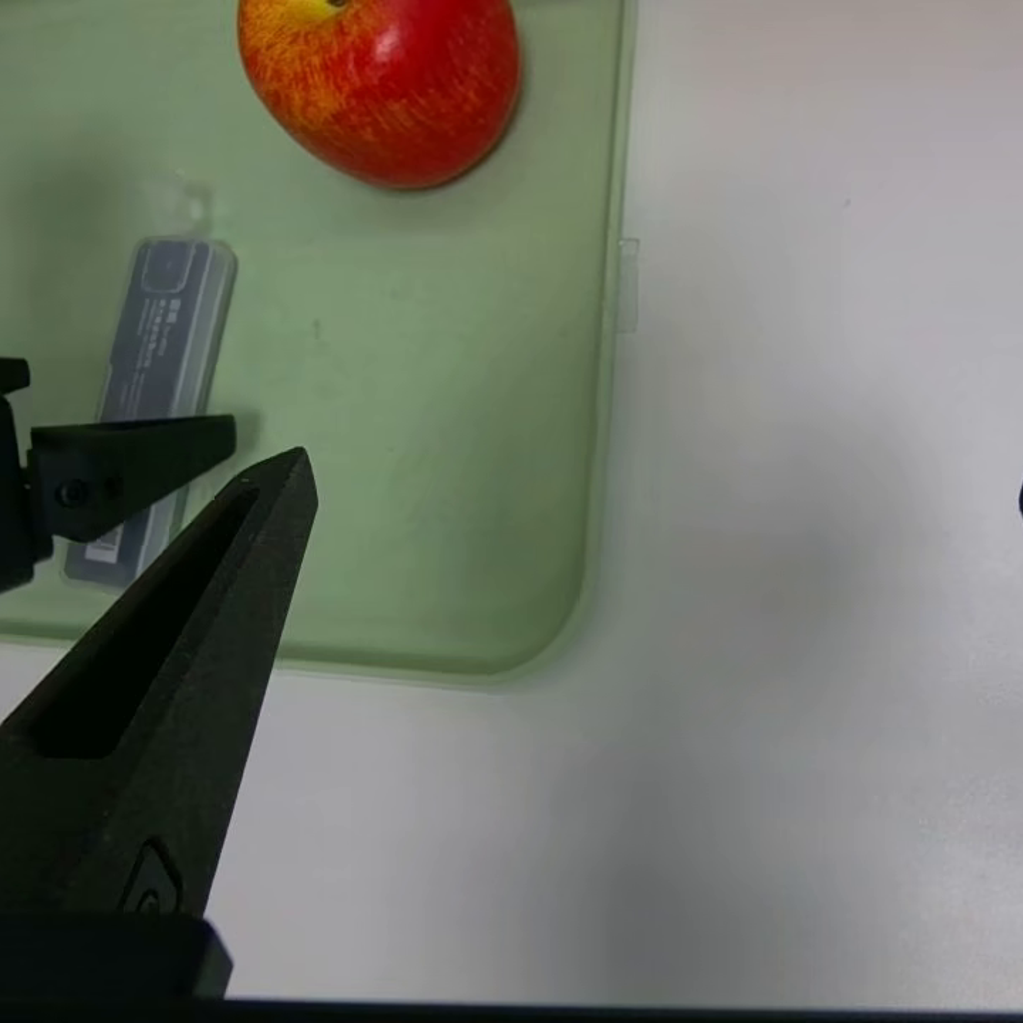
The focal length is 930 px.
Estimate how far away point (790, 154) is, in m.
0.280
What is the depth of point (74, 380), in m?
0.344
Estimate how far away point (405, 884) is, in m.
0.275
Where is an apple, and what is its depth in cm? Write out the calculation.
Position in the image: (380, 80)
Edges: (257, 95), (517, 95)
Apparent span = 517 − 257 = 260 px
Real span ≈ 7.6 cm
Depth = focal length × real span ÷ apparent span = 930 × 7.6 ÷ 260 = 27.2 cm
